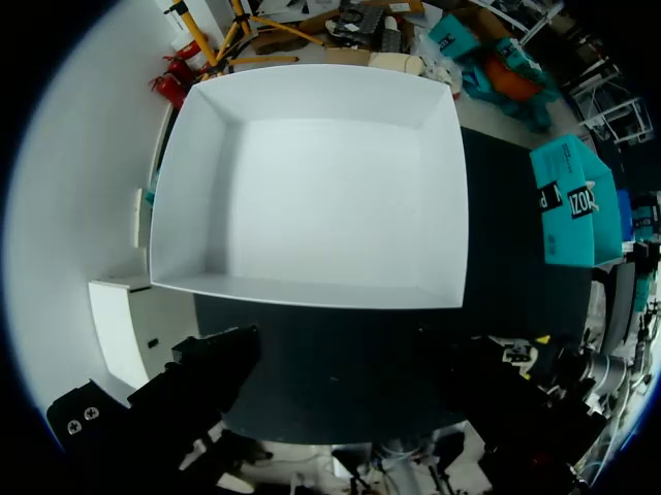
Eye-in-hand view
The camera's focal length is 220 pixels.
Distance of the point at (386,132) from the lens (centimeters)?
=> about 34.1 centimeters
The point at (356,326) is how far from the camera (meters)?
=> about 0.347 meters
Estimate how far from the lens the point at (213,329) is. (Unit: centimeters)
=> about 34.4 centimeters
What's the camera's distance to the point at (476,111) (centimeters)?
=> about 110.5 centimeters
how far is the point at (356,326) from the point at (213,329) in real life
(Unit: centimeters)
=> about 26.5 centimeters
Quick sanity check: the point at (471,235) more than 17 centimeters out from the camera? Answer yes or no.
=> yes
